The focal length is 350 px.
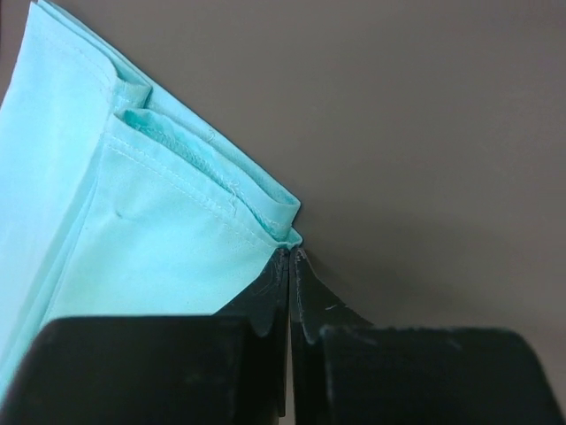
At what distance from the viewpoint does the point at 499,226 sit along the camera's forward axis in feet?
0.388

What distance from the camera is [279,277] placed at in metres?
0.109

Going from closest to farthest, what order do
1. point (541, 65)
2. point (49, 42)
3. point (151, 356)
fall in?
point (151, 356)
point (541, 65)
point (49, 42)

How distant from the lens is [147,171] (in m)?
0.182

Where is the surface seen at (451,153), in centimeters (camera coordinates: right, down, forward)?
(5.9, -2.1, 12.4)

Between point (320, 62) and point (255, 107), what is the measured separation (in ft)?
0.114

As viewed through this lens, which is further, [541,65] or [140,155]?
[140,155]

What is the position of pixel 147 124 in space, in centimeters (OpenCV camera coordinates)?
(-7.5, -4.7, 18.4)

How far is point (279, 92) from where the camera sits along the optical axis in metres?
0.152

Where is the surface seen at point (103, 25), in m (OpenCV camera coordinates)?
(-0.106, -0.108, 0.196)

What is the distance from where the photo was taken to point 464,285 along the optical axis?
4.85 inches

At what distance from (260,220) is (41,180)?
159mm

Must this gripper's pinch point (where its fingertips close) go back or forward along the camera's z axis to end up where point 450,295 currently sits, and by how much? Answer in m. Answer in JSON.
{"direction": "back", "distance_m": 0.024}

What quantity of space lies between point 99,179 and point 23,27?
127 millimetres

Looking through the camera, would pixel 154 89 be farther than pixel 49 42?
No

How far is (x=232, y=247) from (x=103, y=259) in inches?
3.53

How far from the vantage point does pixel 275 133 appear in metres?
0.153

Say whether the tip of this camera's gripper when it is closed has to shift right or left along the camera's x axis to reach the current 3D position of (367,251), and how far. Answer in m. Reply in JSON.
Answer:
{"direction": "right", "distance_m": 0.031}

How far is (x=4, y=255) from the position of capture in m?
0.238

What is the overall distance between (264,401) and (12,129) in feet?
0.847

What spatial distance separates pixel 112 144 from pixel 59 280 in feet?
0.319

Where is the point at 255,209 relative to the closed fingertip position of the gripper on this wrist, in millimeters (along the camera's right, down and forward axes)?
(-16, -21, 10)

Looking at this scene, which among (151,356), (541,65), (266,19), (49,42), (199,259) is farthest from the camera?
(49,42)

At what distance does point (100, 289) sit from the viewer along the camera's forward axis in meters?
0.204

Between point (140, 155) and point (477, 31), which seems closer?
point (477, 31)

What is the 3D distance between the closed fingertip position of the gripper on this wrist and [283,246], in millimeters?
6

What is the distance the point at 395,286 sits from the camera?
133 mm
